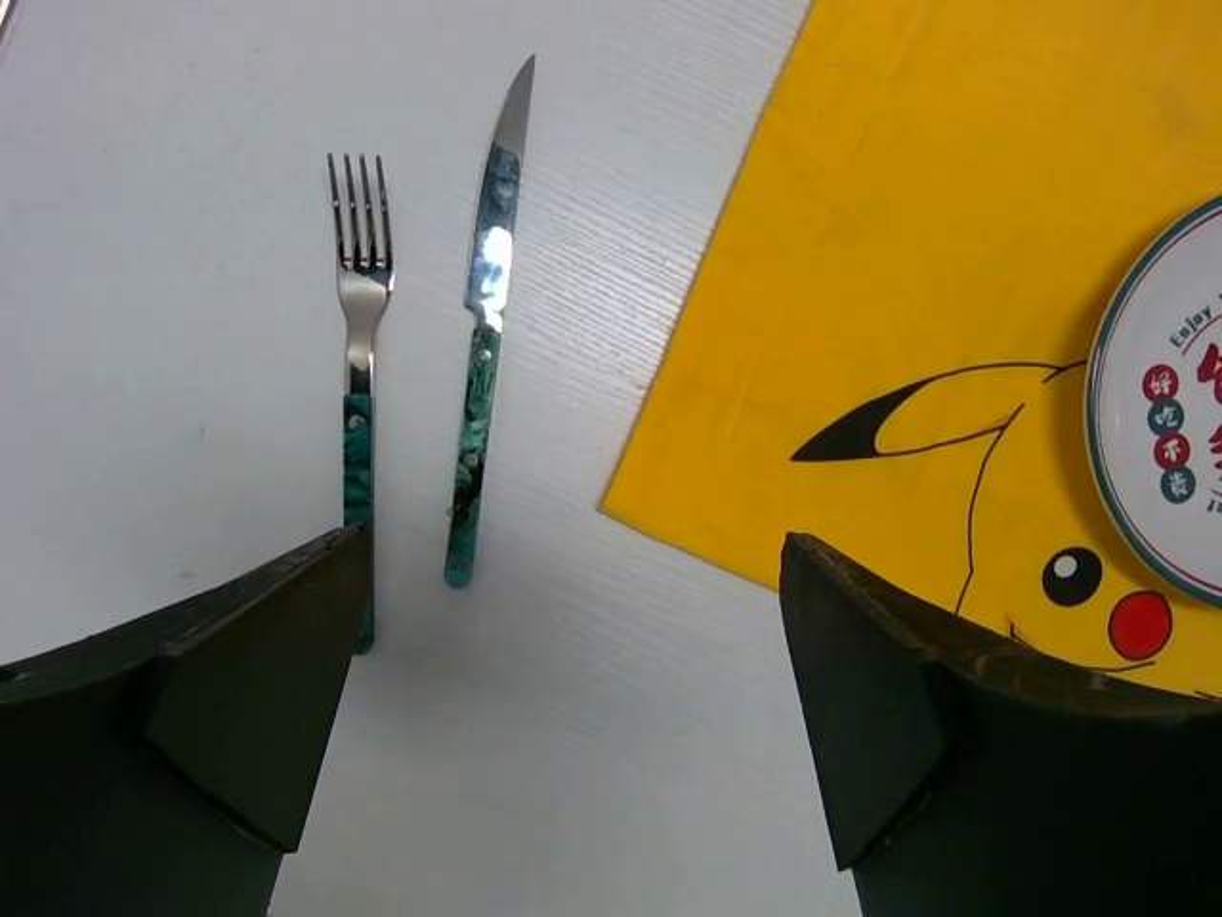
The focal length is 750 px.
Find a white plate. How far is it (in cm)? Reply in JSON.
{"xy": [1156, 358], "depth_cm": 34.9}
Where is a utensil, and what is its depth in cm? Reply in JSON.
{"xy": [503, 170], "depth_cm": 32.7}
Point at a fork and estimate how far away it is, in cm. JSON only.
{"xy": [363, 253], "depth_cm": 32.5}
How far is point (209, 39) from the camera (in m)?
0.316
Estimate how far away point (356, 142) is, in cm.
32.2
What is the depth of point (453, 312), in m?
0.330
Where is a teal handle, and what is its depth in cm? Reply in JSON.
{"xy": [485, 342], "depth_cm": 32.8}
